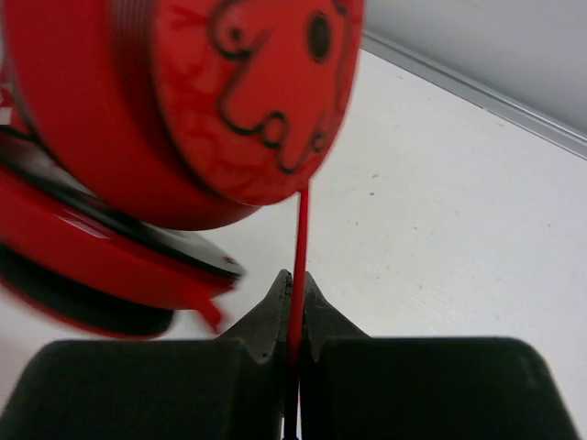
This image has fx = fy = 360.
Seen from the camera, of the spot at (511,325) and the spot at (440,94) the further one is the spot at (440,94).
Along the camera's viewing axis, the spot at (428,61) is 56.8 cm out.
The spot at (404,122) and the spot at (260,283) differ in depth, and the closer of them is the spot at (260,283).
